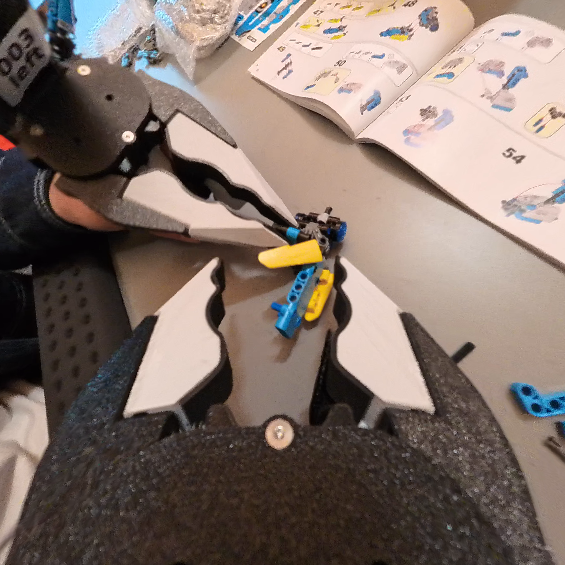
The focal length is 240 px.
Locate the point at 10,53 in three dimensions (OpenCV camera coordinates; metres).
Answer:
(-0.120, -0.101, 0.105)

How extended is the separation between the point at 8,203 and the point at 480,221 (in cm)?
38.1

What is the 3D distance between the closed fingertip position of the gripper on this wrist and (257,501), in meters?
0.123

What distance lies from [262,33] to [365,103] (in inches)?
8.36

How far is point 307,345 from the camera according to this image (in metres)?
0.174

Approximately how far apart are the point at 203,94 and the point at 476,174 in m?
0.323

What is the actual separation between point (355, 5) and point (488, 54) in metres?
0.164

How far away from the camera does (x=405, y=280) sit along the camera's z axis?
0.163m

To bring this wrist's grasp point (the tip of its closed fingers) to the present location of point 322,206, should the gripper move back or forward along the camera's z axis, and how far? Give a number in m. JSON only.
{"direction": "forward", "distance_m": 0.050}

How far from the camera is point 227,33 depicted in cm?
30.4

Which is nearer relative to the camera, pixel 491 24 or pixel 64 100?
pixel 64 100

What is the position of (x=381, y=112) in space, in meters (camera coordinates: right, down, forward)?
(0.085, -0.146, 0.204)

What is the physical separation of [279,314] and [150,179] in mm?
110

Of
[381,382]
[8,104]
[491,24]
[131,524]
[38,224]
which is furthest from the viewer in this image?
[38,224]

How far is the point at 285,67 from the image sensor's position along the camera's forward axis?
25.9 centimetres

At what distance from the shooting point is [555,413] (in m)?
0.116

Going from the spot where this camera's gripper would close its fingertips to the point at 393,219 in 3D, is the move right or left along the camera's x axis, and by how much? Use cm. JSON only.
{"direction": "right", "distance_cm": 8.4}

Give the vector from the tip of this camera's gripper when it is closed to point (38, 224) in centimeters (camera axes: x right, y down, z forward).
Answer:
(-22.5, -3.8, 6.7)

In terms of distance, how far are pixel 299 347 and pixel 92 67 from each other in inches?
8.38

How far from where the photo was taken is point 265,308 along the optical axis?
0.193 m

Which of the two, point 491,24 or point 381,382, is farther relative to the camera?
point 491,24

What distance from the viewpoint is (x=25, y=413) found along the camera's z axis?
0.927 feet

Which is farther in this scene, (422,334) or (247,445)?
(422,334)

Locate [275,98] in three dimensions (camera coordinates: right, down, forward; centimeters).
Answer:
(-0.8, -20.0, 25.8)

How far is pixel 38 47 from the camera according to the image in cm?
11.7

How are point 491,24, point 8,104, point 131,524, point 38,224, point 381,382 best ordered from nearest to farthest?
point 131,524 < point 381,382 < point 8,104 < point 491,24 < point 38,224

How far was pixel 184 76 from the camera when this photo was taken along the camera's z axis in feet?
1.088
